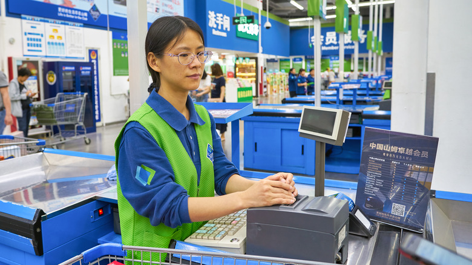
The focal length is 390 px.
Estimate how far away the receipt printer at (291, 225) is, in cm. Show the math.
Edge pixels: (246, 227), (348, 230)
Real size ≈ 31.4 cm
Size in pixels = √((348 − 246)² + (230 − 227)²) = 102 px
Depth = focal length × real size ÷ size in pixels = 390 × 31.4 ÷ 102 = 120.1 cm
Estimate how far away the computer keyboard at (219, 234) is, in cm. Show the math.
Edge pixels: (184, 240), (245, 240)
Real size ≈ 21.5 cm
Size in pixels = 245 − 184 = 61 px
Depth = focal length × real size ÷ size in pixels = 390 × 21.5 ÷ 61 = 137.5 cm
